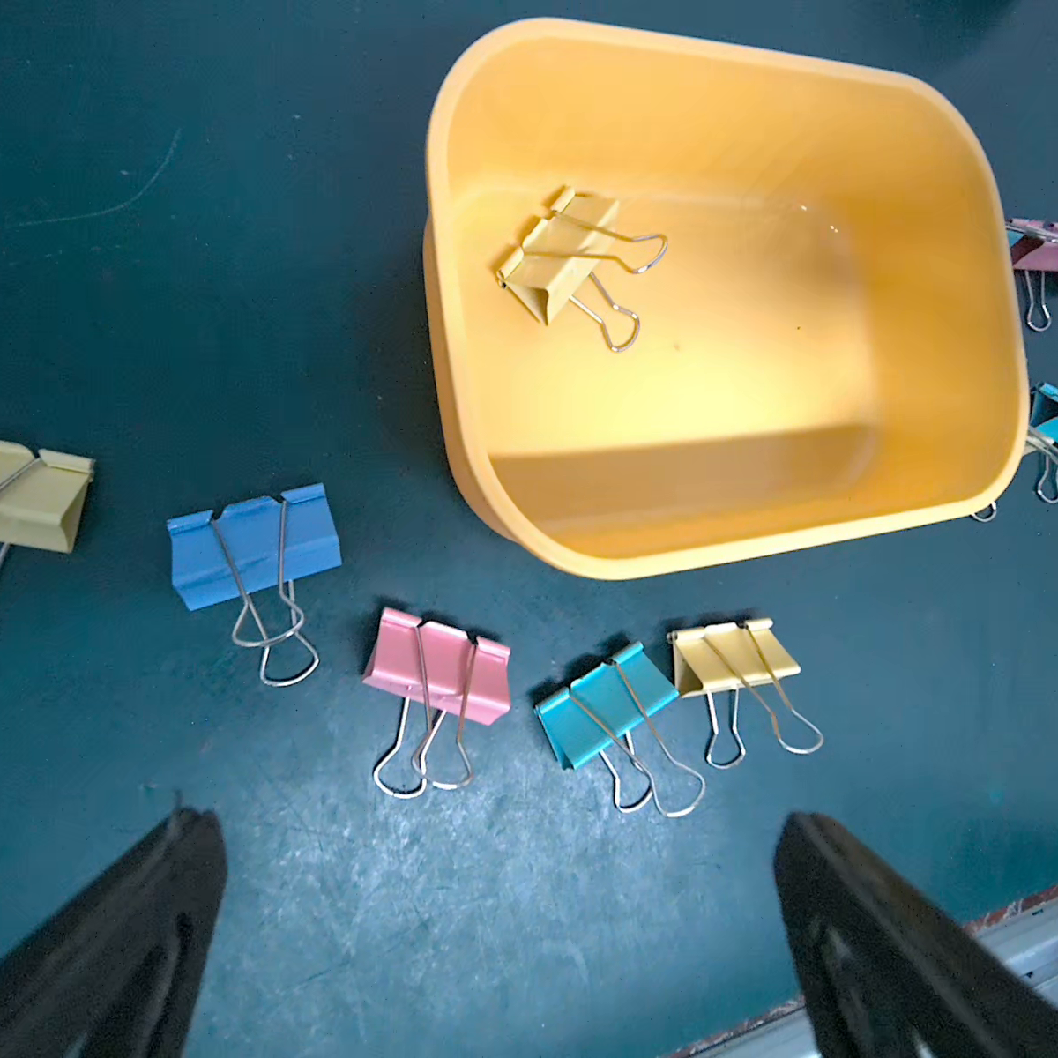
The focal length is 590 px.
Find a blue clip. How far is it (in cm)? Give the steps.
Position in the image: (248, 523)
Opposite edges: (239, 502), (263, 589)
Size in pixels = √((263 − 239)² + (589 − 502)²) = 90 px
Physical size ≈ 2.9 cm
Depth = focal length × physical size ÷ size in pixels = 590 × 2.9 ÷ 90 = 19.0 cm
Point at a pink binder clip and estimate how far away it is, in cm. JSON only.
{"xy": [442, 670], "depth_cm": 21.0}
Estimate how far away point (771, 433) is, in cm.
27.6
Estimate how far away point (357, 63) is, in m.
0.225
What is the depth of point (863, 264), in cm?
28.8
